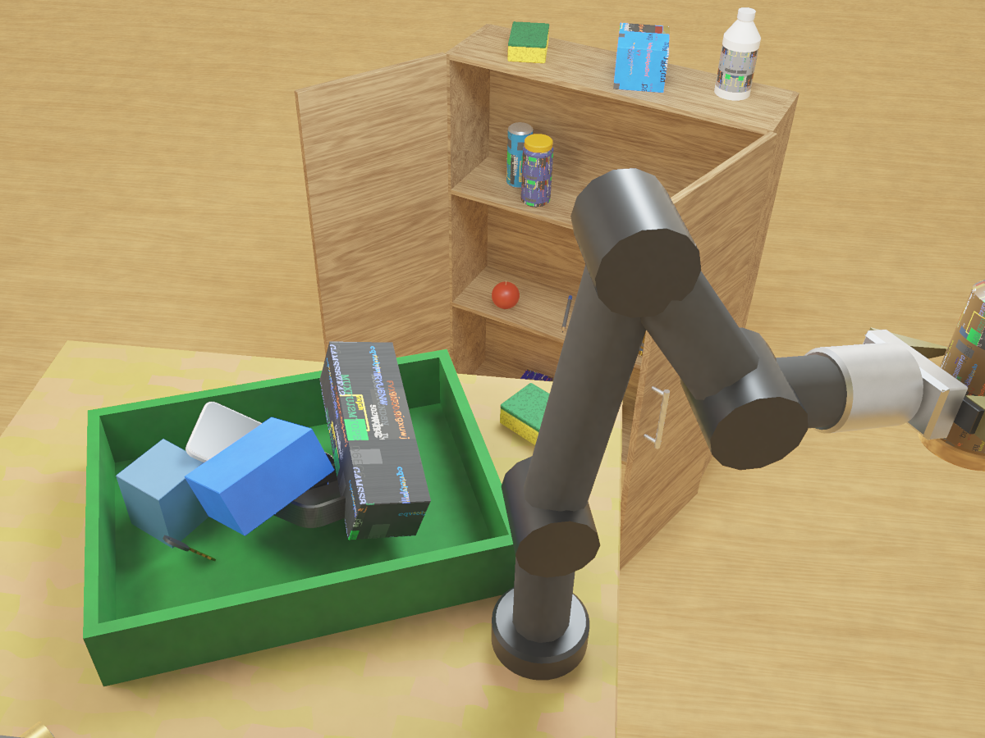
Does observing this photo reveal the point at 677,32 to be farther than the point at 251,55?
Yes

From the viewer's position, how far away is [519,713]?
0.895 meters

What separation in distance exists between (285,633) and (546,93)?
1.482 meters

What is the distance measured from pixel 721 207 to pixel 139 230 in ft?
6.883

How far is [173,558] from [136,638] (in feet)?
0.479

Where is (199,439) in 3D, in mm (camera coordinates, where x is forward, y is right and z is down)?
(1022, -300, 73)

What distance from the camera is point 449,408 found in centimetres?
115.0

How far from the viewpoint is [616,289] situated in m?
0.645

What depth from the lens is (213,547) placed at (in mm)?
1029

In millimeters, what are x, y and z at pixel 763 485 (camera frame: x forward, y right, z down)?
(2362, 642, 275)

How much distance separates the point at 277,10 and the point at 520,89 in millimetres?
2842

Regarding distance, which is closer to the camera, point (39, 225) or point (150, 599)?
point (150, 599)

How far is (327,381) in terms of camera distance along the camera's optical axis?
1.064 meters

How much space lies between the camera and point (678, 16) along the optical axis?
4.597m

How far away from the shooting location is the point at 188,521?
3.386 ft

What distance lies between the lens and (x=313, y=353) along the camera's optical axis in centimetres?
270.3

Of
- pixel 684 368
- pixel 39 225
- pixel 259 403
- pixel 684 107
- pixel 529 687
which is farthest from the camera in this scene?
pixel 39 225
